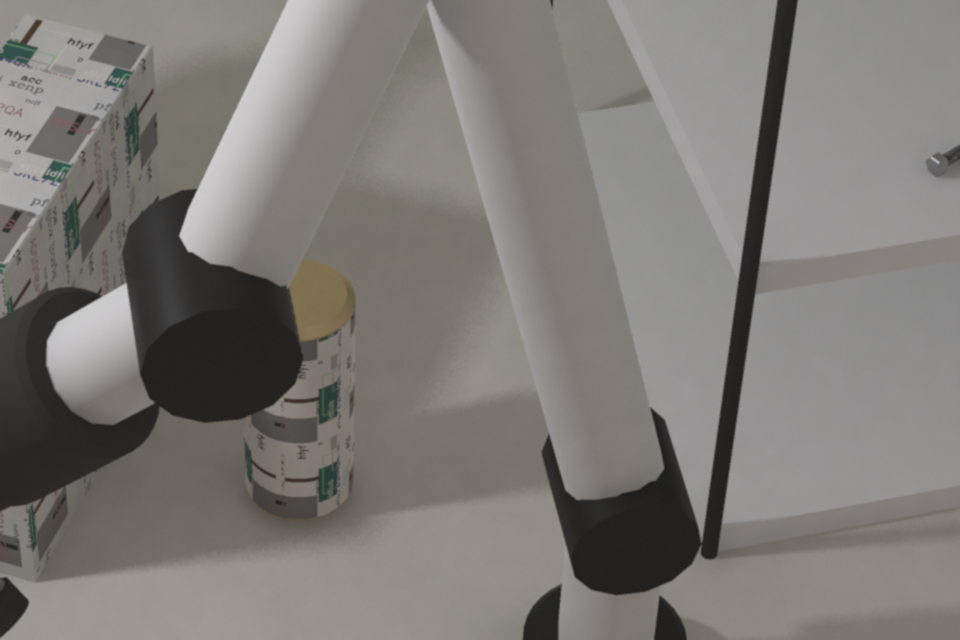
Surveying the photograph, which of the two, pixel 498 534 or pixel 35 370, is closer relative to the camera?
pixel 35 370

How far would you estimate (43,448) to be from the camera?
1.12 meters

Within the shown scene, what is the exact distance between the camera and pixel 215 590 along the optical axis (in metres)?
1.44

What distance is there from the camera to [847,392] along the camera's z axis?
152.3 cm

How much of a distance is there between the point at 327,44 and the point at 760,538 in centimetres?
51.1

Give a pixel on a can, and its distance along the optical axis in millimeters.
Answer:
(314,413), 1412 millimeters

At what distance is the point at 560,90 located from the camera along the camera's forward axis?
1.12m

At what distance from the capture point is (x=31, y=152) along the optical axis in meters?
1.34

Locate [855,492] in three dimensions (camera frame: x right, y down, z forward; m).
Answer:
(0.184, 0.085, 1.475)

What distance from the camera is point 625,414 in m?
1.25

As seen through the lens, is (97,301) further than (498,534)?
No

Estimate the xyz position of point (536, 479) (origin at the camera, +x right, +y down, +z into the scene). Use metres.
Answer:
(0.028, 0.079, 1.495)

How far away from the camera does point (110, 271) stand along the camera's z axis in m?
1.42

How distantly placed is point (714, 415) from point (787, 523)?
7.4 centimetres

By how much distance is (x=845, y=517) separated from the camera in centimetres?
147.5

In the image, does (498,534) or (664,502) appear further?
(498,534)

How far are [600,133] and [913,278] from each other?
195mm

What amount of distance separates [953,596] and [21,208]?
1.594 feet
